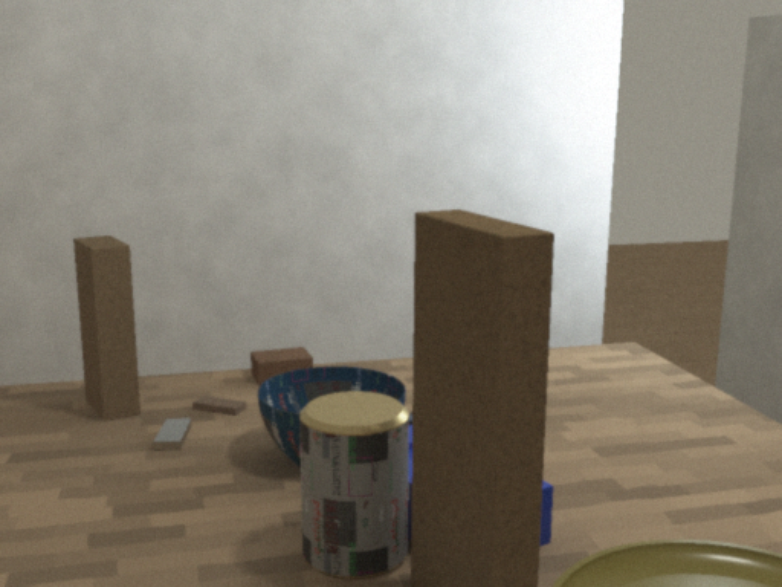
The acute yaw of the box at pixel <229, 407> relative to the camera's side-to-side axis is 20°.
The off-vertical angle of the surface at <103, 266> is 0°.
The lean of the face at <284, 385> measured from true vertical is 9°.
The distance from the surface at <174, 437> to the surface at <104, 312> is 14.3 cm.
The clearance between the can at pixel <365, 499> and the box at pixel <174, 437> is 20.8 cm.
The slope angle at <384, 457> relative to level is 90°.
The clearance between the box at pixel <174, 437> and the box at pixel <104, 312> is 4.8 cm.
